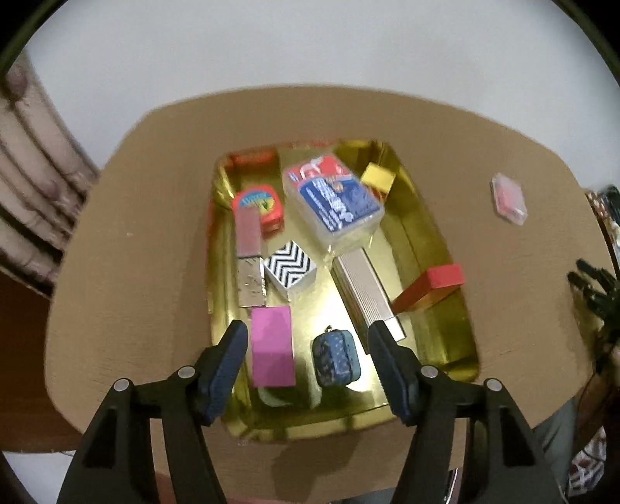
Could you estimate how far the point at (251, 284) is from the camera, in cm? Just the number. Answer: 20.8
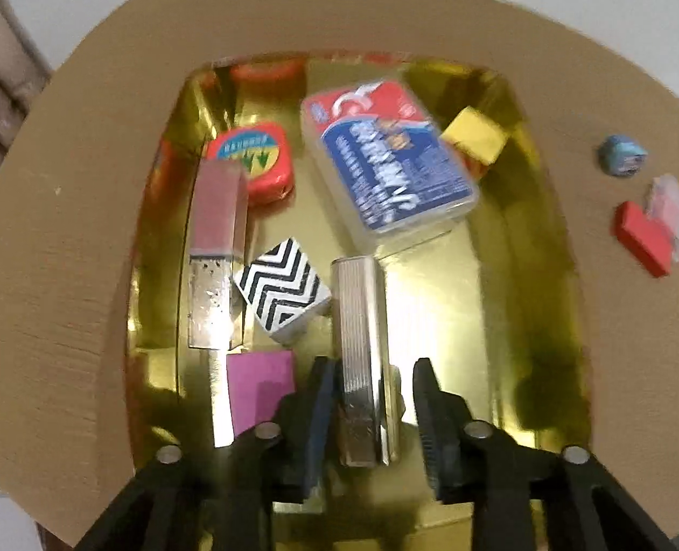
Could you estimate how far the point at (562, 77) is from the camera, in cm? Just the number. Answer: 22.5
